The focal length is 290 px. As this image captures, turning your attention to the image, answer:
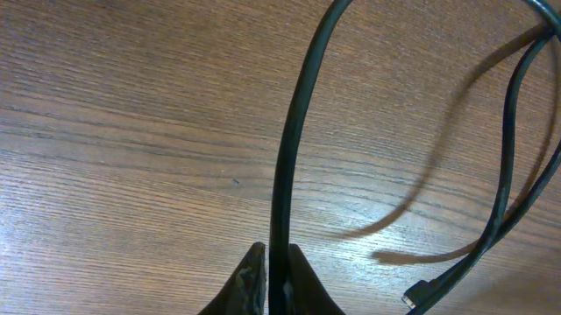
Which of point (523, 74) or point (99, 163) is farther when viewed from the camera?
point (523, 74)

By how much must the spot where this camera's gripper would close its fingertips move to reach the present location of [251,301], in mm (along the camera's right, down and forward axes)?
(-5, -4, -36)

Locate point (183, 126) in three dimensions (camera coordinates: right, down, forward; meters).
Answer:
(-0.052, -0.017, 0.151)

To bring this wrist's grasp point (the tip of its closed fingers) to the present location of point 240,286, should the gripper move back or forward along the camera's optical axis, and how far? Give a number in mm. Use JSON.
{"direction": "back", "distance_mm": 31}

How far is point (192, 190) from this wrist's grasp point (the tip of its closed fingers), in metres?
0.084

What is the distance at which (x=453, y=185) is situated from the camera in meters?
0.196

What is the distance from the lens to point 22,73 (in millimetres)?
131

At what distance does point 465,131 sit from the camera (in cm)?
18.5

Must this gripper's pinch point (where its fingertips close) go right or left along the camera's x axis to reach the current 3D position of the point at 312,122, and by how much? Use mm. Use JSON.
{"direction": "right", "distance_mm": 19}

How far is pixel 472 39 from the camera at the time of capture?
16.8 centimetres

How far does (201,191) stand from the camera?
16.3cm

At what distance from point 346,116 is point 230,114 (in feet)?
0.219

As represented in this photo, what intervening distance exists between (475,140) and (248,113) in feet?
0.498

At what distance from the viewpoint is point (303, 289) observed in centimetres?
6.4

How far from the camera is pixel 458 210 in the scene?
203 mm

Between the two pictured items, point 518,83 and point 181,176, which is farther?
point 518,83

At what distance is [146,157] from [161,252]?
0.059 meters

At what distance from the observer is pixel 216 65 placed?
0.146 meters

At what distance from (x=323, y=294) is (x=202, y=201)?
11.6 cm

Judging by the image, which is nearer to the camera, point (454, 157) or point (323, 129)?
point (323, 129)

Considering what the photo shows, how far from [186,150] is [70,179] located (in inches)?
2.41

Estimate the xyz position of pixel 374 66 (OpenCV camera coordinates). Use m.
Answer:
(0.053, -0.052, 0.161)

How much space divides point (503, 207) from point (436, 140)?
0.267 ft

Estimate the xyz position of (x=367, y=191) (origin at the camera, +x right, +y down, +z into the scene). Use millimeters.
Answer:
(56, 21, 183)

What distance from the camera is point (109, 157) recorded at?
0.148m
